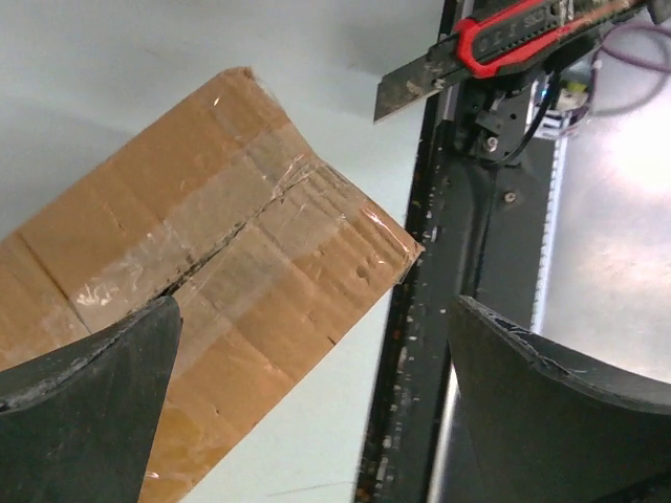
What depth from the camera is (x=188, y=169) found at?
20.0 centimetres

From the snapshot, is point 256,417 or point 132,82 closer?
point 256,417

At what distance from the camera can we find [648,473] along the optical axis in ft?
0.202

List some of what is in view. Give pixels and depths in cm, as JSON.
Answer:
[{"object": "express box", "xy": [218, 241], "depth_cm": 19.4}]

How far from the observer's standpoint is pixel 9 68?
400 mm

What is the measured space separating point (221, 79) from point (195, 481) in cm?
18.2

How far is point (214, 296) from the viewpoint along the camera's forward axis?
194 millimetres

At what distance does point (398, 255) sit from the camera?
21.1cm

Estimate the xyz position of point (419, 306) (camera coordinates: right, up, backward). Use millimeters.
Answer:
(78, -51, -421)

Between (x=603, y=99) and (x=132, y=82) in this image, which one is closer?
(x=132, y=82)

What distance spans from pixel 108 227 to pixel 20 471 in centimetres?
14.1

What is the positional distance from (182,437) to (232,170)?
11.8 centimetres

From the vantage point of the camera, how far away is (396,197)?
1.431 feet

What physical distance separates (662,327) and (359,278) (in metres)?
0.402

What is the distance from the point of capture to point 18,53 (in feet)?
1.322

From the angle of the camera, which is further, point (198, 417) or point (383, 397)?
point (383, 397)

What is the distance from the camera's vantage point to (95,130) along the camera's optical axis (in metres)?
0.403

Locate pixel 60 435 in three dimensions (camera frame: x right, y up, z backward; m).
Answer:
(-0.049, -0.033, -0.077)
